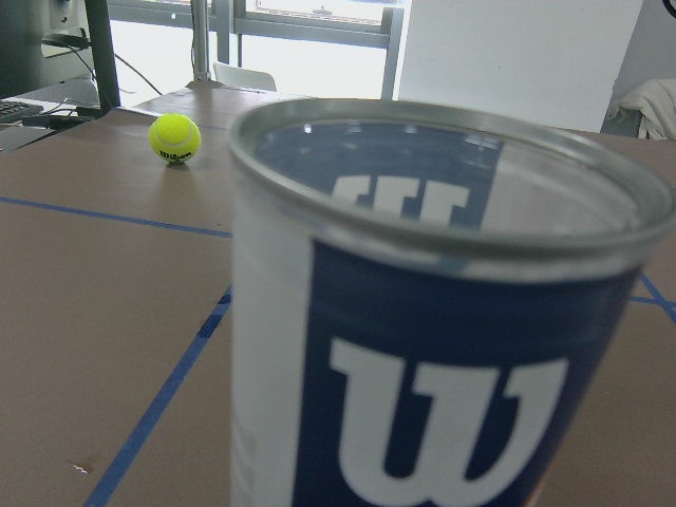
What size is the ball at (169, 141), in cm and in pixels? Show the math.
True size ≈ 6.6 cm
Endpoints: (157, 155), (191, 120)
Apparent size = √((191 − 157)² + (155 − 120)²) = 49 px
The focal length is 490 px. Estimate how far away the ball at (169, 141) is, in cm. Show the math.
Distance from the camera = focal length × true size / apparent size = 490 × 6.6 / 49 = 66.0 cm
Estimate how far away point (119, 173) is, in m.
0.635
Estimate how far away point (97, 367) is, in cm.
32.8
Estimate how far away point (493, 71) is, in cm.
218.9
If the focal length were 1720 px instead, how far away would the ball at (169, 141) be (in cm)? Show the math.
Distance from the camera = focal length × true size / apparent size = 1720 × 6.6 / 49 = 231.7 cm
